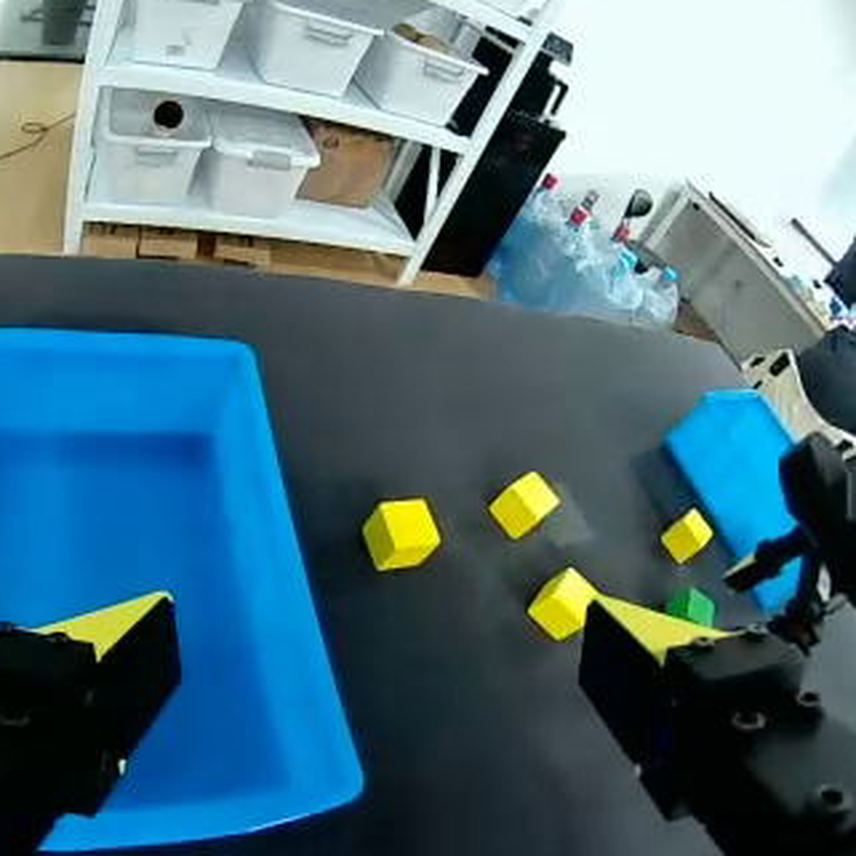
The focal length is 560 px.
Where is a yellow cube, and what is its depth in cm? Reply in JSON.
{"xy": [401, 534], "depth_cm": 30.6}
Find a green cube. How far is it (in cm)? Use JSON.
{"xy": [692, 606], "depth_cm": 35.4}
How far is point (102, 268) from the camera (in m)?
0.387
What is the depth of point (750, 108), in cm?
229.5
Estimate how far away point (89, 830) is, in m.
0.121
